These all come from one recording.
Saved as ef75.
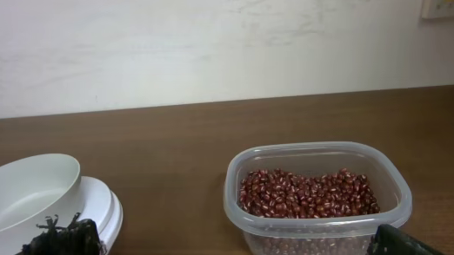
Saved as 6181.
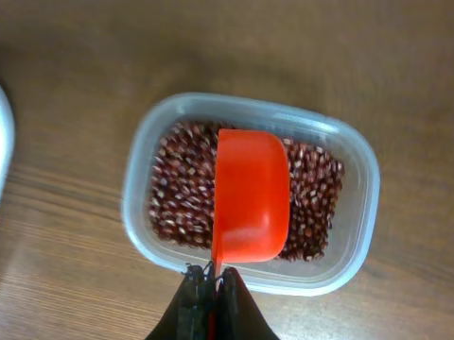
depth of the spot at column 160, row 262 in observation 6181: 0.195 meters
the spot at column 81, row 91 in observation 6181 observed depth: 0.276 meters
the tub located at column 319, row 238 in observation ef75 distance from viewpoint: 0.213 meters
